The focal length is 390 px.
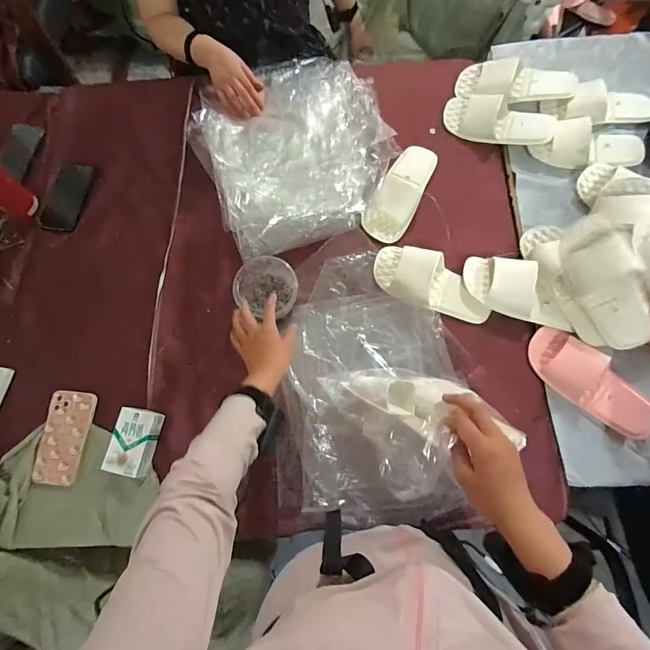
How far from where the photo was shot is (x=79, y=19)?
161.9 centimetres

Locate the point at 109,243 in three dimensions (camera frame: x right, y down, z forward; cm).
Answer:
(-45.3, -17.1, 81.8)

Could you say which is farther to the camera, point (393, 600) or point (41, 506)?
point (41, 506)

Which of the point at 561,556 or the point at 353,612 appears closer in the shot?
the point at 353,612

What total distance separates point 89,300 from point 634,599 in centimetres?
120.6

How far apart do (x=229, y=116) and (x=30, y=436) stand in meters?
0.741

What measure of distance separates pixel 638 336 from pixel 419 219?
1.398ft

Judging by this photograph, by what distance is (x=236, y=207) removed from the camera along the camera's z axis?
77.4cm

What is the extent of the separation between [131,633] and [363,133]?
815 mm

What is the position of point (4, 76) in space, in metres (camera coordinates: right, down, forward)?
(-1.081, -0.837, 1.310)

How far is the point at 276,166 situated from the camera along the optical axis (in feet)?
2.607

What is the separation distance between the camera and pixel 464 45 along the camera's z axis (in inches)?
42.51

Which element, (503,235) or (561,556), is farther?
(503,235)

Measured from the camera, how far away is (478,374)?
2.293ft

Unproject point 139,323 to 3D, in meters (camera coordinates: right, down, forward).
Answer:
(-0.377, -0.002, 0.789)

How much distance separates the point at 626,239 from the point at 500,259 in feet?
0.609

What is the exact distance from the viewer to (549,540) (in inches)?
14.32

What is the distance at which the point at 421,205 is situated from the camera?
777 millimetres

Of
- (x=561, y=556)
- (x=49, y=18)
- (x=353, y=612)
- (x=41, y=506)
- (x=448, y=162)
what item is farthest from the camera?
(x=49, y=18)

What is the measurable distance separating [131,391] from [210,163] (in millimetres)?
491

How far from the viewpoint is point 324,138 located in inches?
31.80

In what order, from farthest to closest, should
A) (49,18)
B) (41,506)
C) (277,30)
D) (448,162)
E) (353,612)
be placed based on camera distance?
1. (49,18)
2. (277,30)
3. (448,162)
4. (41,506)
5. (353,612)

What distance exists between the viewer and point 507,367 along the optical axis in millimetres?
716
